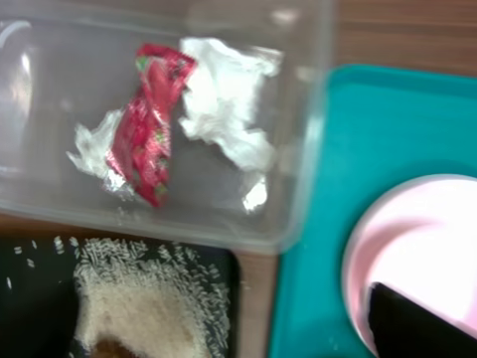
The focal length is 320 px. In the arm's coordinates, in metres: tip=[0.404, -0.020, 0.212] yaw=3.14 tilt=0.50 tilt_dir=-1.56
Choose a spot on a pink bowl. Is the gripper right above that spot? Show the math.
Pink bowl: at (446, 240)
Where the gripper would land: (225, 227)
Offset right in the picture ~ 0.200 m
Offset up in the picture ~ -0.010 m
Picture right, in the arm's axes = (cos(yaw), sin(yaw)) = (cos(3.14), sin(3.14)) = (-1.000, 0.002)
Picture up, in the arm's axes = (-sin(yaw), cos(yaw)) = (-0.002, -1.000)
Move = offset right * picture right + offset up * picture up = 0.200 * (-1.000, 0.002) + (-0.010) * (-0.002, -1.000) = (-0.200, 0.010) m
Goal = tip + move = (0.404, -0.020) + (-0.200, 0.010) = (0.204, -0.010) m
Length of the move = sqrt((-0.200)**2 + 0.010**2) = 0.200 m
Lined up (within 0.02 m)? 0.200 >= 0.02, so no
